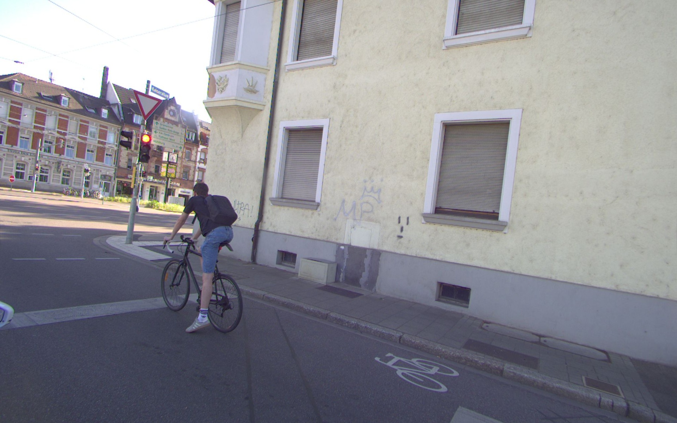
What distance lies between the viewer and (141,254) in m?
8.88

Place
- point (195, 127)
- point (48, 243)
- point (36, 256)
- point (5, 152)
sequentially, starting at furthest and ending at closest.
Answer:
point (195, 127) → point (5, 152) → point (48, 243) → point (36, 256)

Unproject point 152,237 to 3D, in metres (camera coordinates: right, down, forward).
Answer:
(-6.55, 0.56, 12.16)

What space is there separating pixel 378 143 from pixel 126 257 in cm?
658

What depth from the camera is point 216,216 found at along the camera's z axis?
415 cm

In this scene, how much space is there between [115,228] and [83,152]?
47096 millimetres

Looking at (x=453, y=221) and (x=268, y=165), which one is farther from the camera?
(x=268, y=165)

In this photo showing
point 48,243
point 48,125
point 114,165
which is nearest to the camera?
point 48,243

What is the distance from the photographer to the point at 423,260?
6739mm

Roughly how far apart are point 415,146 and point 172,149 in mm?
7797

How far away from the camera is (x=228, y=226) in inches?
171

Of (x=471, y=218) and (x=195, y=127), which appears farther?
(x=195, y=127)

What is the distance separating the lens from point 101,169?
5262 centimetres

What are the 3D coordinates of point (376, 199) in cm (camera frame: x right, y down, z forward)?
(77, -43, 738)

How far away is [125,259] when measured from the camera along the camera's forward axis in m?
8.04

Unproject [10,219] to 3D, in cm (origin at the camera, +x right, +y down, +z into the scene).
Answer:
(-1136, -4, 1199)

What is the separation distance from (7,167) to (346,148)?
182 feet

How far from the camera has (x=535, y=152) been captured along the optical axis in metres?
5.93

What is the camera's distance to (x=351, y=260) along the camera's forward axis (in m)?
7.55

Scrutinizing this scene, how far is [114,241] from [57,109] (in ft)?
165

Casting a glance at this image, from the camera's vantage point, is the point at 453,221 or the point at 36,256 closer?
the point at 453,221

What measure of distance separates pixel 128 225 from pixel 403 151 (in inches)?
563

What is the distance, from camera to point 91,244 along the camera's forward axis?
31.6ft
